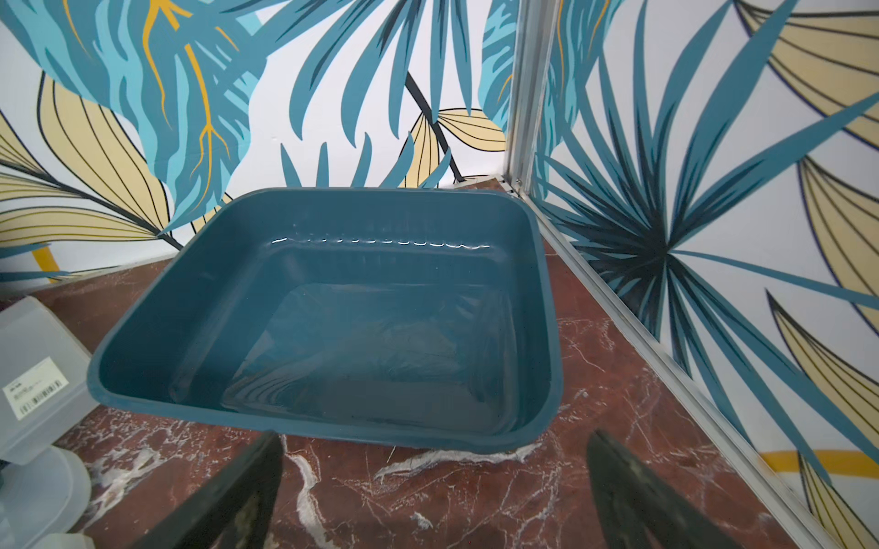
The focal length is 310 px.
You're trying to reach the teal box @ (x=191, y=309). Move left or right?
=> left
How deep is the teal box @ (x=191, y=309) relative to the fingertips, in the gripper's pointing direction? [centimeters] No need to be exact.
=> 20 cm
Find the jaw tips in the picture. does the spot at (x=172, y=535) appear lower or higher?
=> lower
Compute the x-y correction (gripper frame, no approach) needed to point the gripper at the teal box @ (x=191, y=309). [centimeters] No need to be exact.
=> left by 24 cm and down by 8 cm
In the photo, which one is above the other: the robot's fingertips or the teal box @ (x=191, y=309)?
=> the teal box @ (x=191, y=309)
